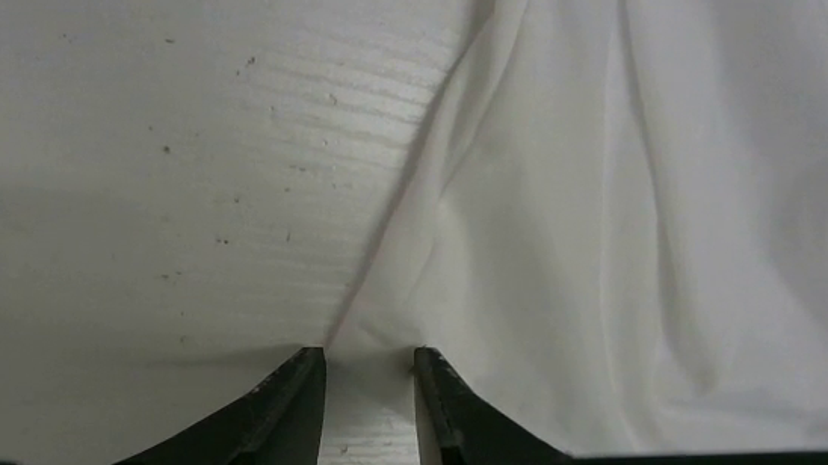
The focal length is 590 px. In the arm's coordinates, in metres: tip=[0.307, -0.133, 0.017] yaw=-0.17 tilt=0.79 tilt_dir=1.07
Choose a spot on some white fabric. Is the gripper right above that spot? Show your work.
White fabric: at (632, 234)
Spot straight below the gripper: (357, 353)
Offset right in the image ≈ 0.084 m
Offset up in the image ≈ 0.031 m
Image right, in the arm's axes = (cos(yaw), sin(yaw)) = (cos(-0.17), sin(-0.17)) = (0.986, -0.169)
Image up, in the arm's axes = (-sin(yaw), cos(yaw)) = (0.169, 0.986)
Move = offset right * image right + offset up * image up = 0.084 * (0.986, -0.169) + 0.031 * (0.169, 0.986) = (0.088, 0.016) m
New position = tip + move = (0.307, -0.133) + (0.088, 0.016) = (0.395, -0.117) m
Distance to move = sqrt(0.088^2 + 0.016^2) = 0.089 m
Lined up (within 0.02 m)? 0.089 >= 0.02, so no
